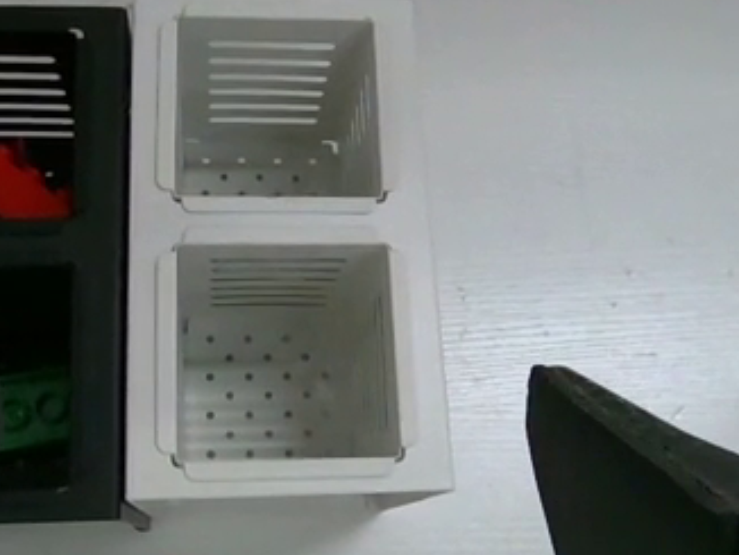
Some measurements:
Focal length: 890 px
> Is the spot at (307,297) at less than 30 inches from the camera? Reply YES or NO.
YES
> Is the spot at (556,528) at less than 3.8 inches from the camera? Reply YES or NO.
NO
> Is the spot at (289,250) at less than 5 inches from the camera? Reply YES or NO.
NO
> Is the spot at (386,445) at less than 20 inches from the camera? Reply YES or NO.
YES
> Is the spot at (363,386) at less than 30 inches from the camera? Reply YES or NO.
YES
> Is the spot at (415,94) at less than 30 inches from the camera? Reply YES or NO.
YES
